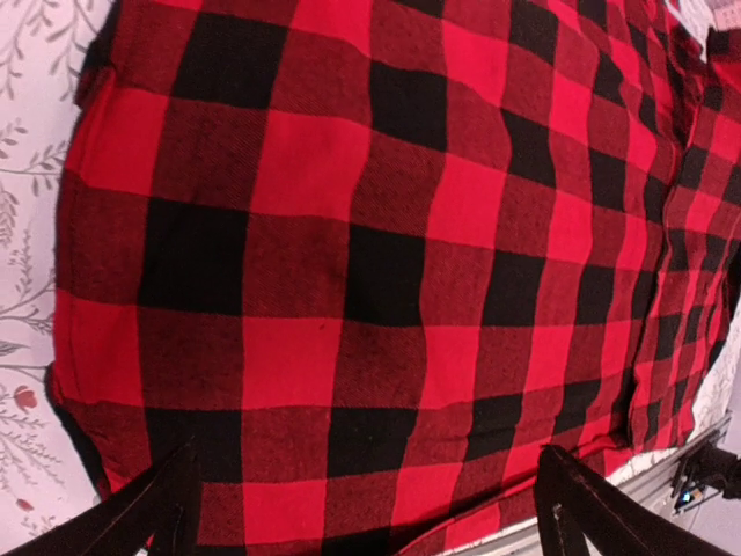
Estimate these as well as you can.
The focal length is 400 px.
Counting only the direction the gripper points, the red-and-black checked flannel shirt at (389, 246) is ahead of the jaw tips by 9.2 cm.
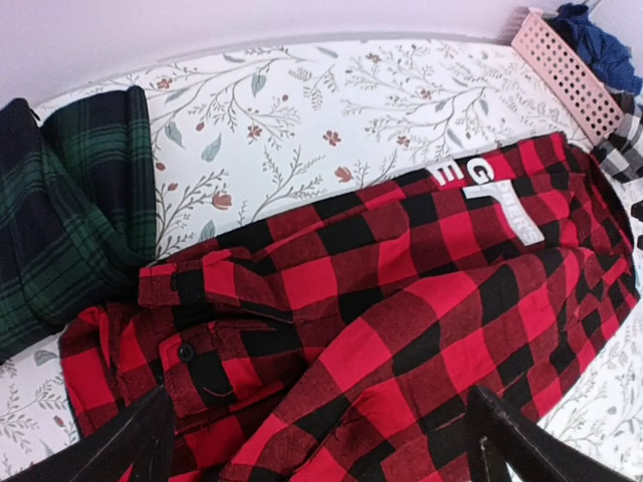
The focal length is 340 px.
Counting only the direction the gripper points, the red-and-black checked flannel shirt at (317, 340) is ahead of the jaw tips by 9.5 cm.
